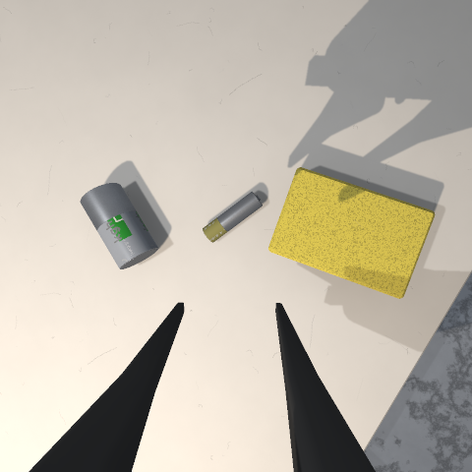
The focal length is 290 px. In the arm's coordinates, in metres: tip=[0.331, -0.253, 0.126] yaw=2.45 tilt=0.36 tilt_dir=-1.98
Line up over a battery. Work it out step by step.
Battery: at (232, 216)
Going straight down, the gripper lands at: (252, 275)
Error right in the picture ~ -0.014 m
Error up in the picture ~ 0.047 m
Picture right, in the arm's axes = (cos(yaw), sin(yaw)) = (cos(2.45), sin(2.45)) = (-0.770, 0.638)
Picture up, in the arm's axes = (-sin(yaw), cos(yaw)) = (-0.638, -0.770)
Move = error right * picture right + error up * picture up = -0.014 * (-0.770, 0.638) + 0.047 * (-0.638, -0.770) = (-0.019, -0.045) m
Target = tip + move = (0.331, -0.253) + (-0.019, -0.045) = (0.312, -0.298) m
Distance to move = sqrt((-0.019)**2 + (-0.045)**2) = 0.049 m
Lined up to begin with (within 0.02 m)? 0.049 >= 0.02, so no
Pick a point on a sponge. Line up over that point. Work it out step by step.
Sponge: at (351, 232)
Going straight down, the gripper lands at: (252, 275)
Error right in the picture ~ 0.071 m
Error up in the picture ~ 0.034 m
Picture right, in the arm's axes = (cos(yaw), sin(yaw)) = (cos(2.45), sin(2.45)) = (-0.770, 0.638)
Picture up, in the arm's axes = (-sin(yaw), cos(yaw)) = (-0.638, -0.770)
Move = error right * picture right + error up * picture up = 0.071 * (-0.770, 0.638) + 0.034 * (-0.638, -0.770) = (-0.076, 0.019) m
Target = tip + move = (0.331, -0.253) + (-0.076, 0.019) = (0.255, -0.234) m
Distance to move = sqrt((-0.076)**2 + 0.019**2) = 0.078 m
Lined up to begin with (within 0.02 m)? 0.078 >= 0.02, so no
